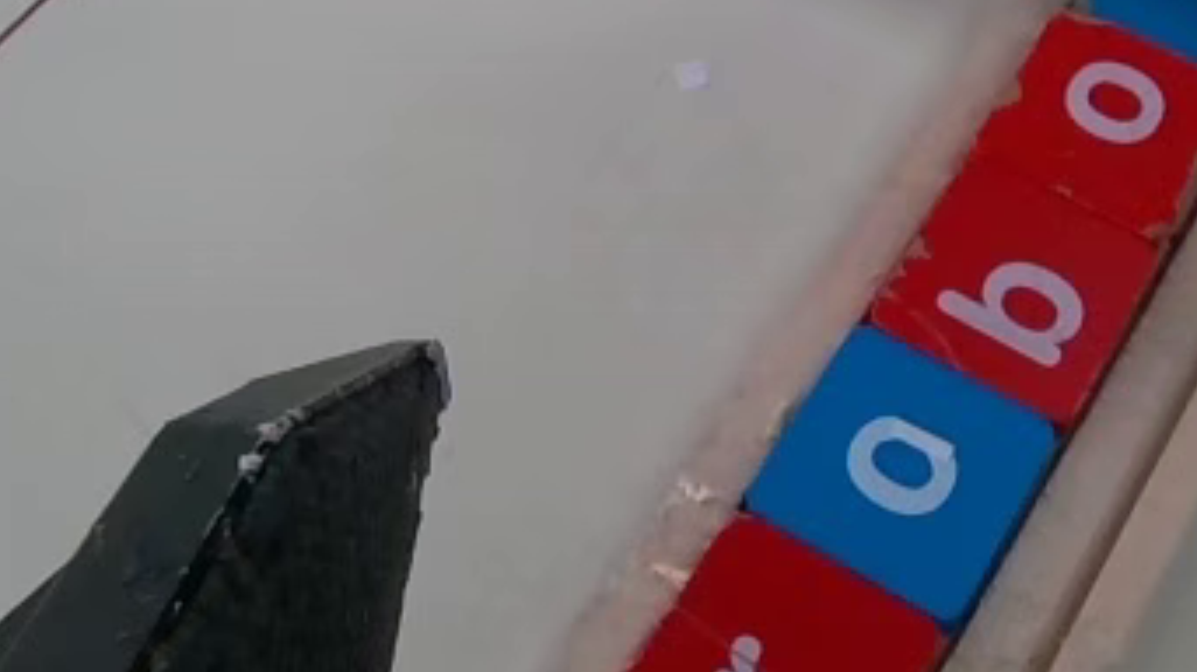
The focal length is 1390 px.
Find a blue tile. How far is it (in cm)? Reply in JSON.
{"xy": [908, 470], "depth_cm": 18.1}
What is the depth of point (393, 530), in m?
0.09
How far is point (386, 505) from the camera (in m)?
0.09
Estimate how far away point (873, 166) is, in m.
0.20
